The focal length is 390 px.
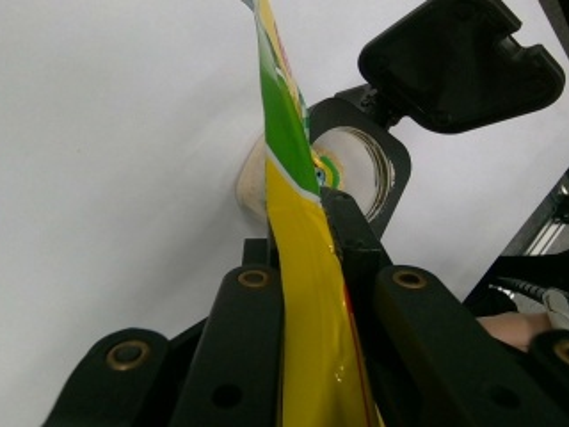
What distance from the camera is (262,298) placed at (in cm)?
7.1

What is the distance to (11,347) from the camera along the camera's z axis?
8.86 inches

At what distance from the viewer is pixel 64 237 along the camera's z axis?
23.3 cm

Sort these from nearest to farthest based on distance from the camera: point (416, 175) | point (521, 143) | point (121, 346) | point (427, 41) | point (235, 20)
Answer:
point (121, 346)
point (427, 41)
point (235, 20)
point (416, 175)
point (521, 143)

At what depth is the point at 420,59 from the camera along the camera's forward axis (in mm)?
181

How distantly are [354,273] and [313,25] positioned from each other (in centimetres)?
25.4

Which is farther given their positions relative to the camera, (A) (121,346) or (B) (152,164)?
(B) (152,164)

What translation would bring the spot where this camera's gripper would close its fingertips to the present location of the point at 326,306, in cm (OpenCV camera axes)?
(0.3, 1.7, -3.5)

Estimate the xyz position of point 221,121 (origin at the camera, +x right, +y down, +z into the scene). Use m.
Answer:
(-0.044, -0.064, 0.267)

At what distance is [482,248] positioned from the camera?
0.37 metres

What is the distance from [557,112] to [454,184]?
150 mm

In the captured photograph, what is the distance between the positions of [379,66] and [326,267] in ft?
0.48

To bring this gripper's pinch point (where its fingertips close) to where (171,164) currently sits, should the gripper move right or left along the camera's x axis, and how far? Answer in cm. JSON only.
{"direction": "left", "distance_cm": 8.1}

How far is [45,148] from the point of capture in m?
0.23

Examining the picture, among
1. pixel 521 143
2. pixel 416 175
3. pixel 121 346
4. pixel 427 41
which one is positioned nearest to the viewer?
pixel 121 346

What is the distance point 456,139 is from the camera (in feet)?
1.15

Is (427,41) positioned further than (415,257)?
No

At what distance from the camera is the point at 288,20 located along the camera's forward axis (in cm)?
28.2

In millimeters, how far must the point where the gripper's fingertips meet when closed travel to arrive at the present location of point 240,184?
164

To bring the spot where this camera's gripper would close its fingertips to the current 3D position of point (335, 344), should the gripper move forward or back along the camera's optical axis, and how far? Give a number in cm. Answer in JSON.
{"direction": "back", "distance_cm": 4.0}

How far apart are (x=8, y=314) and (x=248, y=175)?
17.2 centimetres

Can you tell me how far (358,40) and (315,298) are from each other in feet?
0.92

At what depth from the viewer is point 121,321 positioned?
0.25m

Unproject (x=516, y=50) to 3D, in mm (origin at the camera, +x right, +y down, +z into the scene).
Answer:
(93, -65, 158)

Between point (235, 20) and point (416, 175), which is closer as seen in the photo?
point (235, 20)

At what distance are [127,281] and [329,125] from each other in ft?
0.53

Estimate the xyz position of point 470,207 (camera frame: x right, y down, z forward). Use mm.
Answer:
(171, -6, 363)
